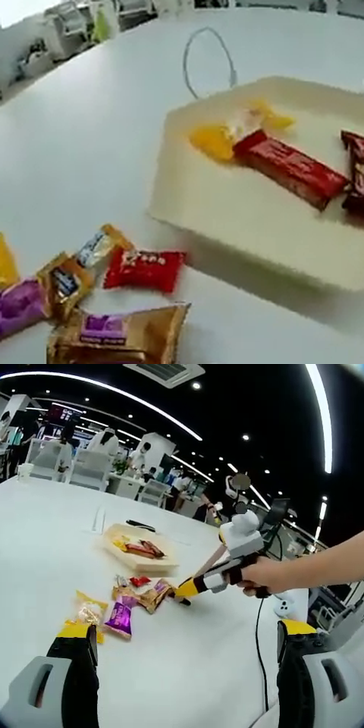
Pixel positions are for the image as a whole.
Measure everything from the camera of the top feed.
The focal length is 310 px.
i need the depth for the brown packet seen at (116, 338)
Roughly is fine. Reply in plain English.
124 millimeters.
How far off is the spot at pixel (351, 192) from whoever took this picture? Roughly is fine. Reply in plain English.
The camera is 168 millimeters from the spot at pixel (351, 192).
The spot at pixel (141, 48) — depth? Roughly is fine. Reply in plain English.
That's 573 millimeters.
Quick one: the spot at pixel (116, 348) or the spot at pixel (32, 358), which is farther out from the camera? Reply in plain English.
The spot at pixel (32, 358) lies farther out.
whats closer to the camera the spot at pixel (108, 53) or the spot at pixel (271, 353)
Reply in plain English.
The spot at pixel (271, 353).
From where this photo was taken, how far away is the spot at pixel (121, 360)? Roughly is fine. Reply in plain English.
Roughly 124 millimeters from the viewpoint.
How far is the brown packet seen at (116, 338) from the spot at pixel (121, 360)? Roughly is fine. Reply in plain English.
I get 12 millimeters.
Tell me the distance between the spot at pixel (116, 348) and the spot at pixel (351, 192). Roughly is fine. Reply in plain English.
approx 159 millimeters
